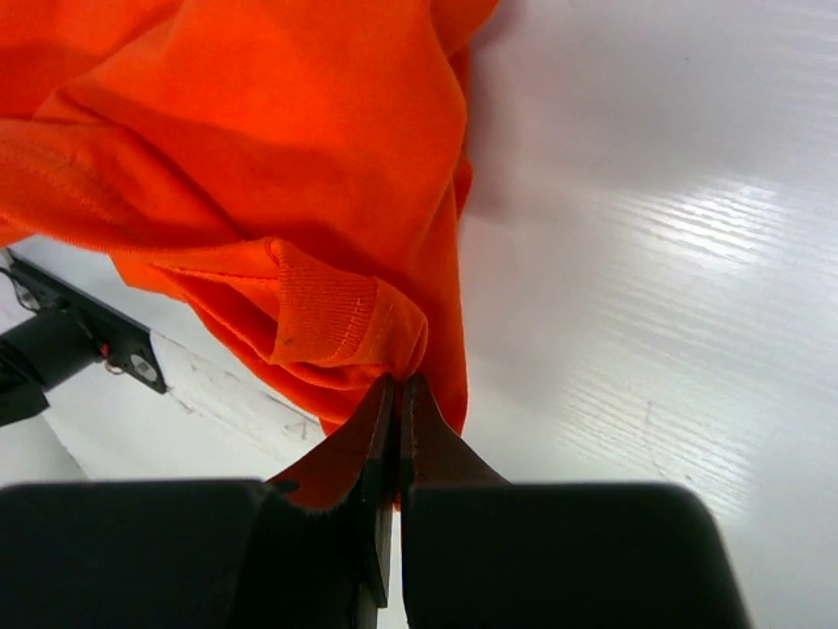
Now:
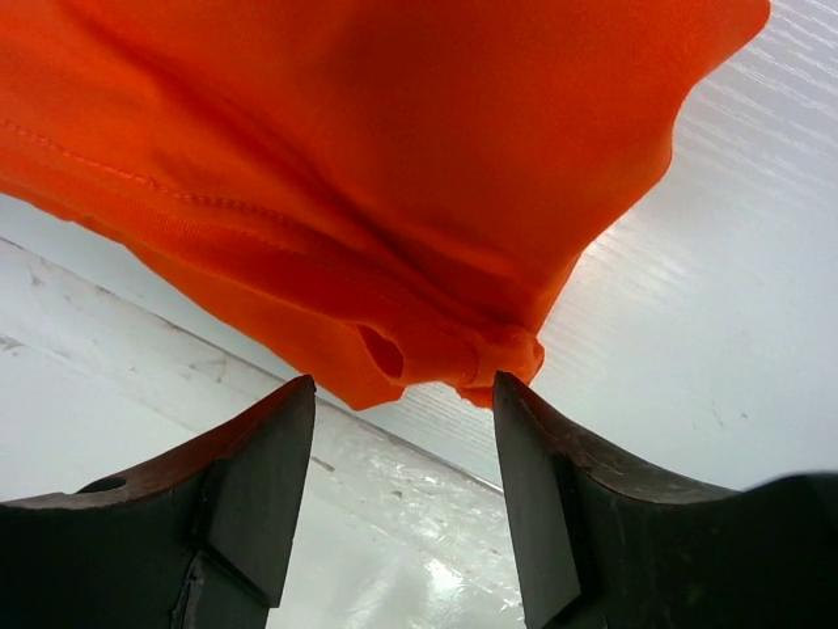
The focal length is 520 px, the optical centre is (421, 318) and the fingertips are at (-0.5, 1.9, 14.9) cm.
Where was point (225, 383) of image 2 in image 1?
[308, 439]
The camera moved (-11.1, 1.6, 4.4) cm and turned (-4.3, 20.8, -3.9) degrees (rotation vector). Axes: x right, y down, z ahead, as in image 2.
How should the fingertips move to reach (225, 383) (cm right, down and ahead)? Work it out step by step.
Same point in image 1: (308, 439)
Lens distortion: small
Corrected for the turn = (308, 439) rotated by (4.3, -20.8, 3.9) degrees = (78, 399)
Shift in x = 78 - 225 = -147 px
Pixels from centre = 78 - 421 = -343 px
Depth = (focal length * move right - pixels from centre * move ahead) / shift = (520 * (-11.1) - (-343) * 4.4) / (-147) = (-5772 - (-1509.2)) / (-147) = -4262.8 / (-147) = 29.0 cm
Right of the camera = (x - centre x) * depth / focal length = (225 - 421) * 29.0 / 520 = -10.9 cm
Down from the camera = (y - centre y) * depth / focal length = (383 - 318) * 29.0 / 520 = 3.6 cm
Offset = (right, down, depth) - fingertips = (-10.9, 3.6, 29.0) - (-0.5, 1.9, 14.9) = (-10.4, 1.7, 14.1) cm
Between the fingers? no
